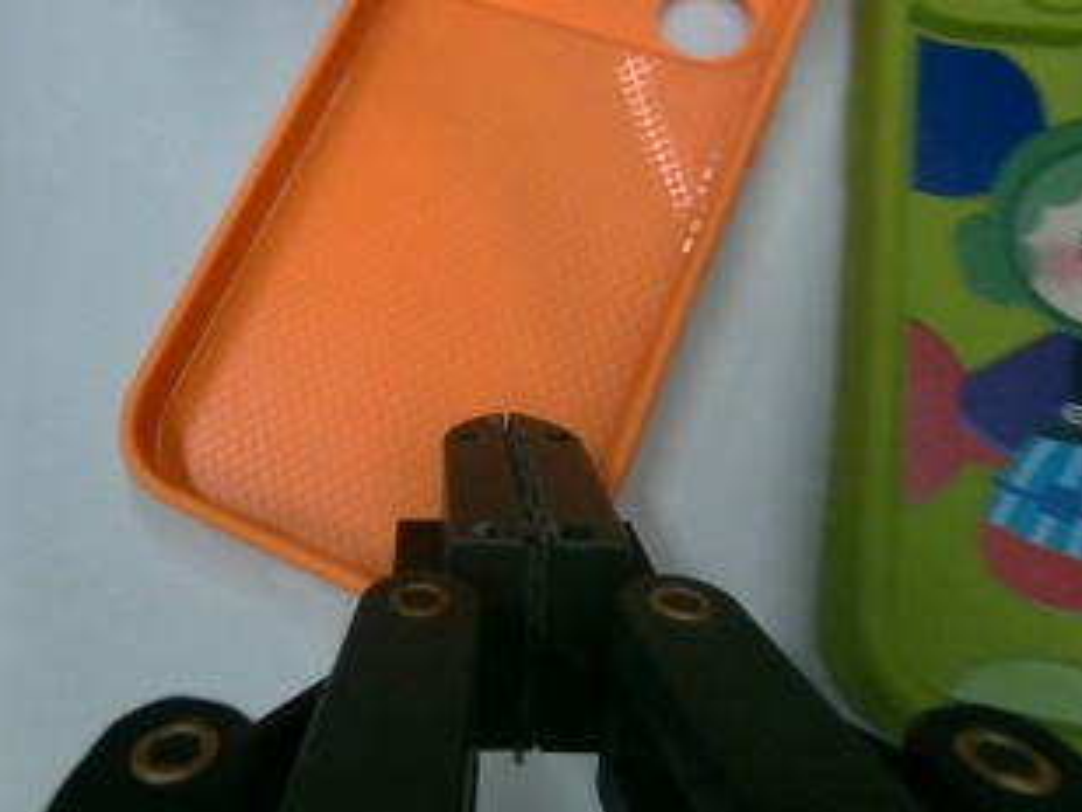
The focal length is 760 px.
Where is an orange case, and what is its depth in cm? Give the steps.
Location: (453, 260)
Endpoints: (257, 167), (677, 334)
Apparent span = sqrt((677 - 257)^2 + (334 - 167)^2) = 452 px
True span: about 7.7 cm
Distance = focal length * true span / apparent span = 760 * 7.7 / 452 = 12.9 cm
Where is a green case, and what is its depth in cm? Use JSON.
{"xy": [999, 505], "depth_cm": 10.2}
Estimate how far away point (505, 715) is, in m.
0.074
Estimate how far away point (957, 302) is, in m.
0.110
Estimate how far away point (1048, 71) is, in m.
0.120
